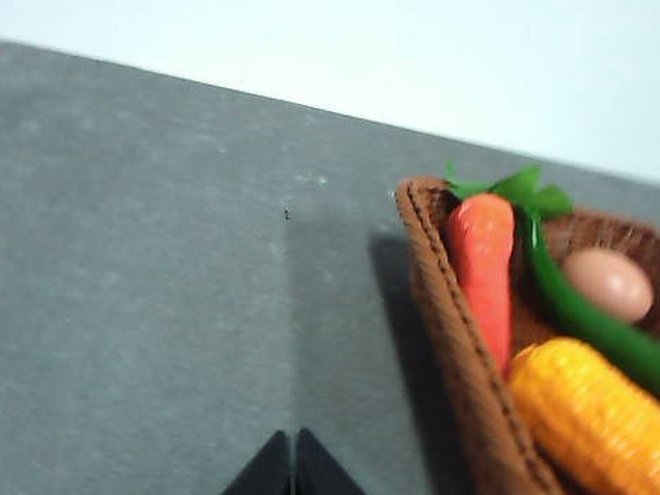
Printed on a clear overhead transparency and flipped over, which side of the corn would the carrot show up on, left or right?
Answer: Right
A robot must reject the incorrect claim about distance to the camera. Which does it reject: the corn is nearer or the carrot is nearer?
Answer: The carrot is nearer
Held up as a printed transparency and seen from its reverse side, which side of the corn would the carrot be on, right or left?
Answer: Right
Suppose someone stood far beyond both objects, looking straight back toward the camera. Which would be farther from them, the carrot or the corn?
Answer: The corn
